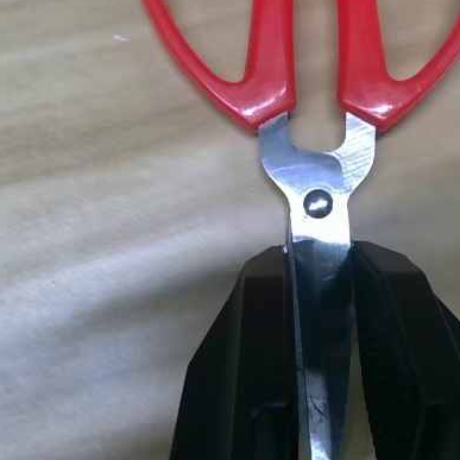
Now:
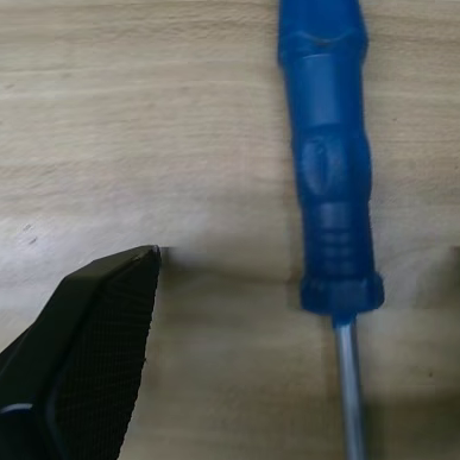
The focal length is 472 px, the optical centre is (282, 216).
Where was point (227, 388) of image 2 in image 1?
out of view
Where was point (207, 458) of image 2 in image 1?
out of view
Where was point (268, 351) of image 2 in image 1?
out of view
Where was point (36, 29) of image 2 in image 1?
out of view
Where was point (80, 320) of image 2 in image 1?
on the gripper
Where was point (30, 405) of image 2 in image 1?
on the gripper
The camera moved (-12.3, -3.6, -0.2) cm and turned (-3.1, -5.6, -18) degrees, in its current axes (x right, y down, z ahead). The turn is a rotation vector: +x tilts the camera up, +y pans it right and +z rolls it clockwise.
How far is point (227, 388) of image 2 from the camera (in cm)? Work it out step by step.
In image 1: out of view, so can't triangulate
Estimated depth ≈ 10.6 cm
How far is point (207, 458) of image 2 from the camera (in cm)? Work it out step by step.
In image 1: out of view, so can't triangulate
Estimated depth ≈ 10.4 cm
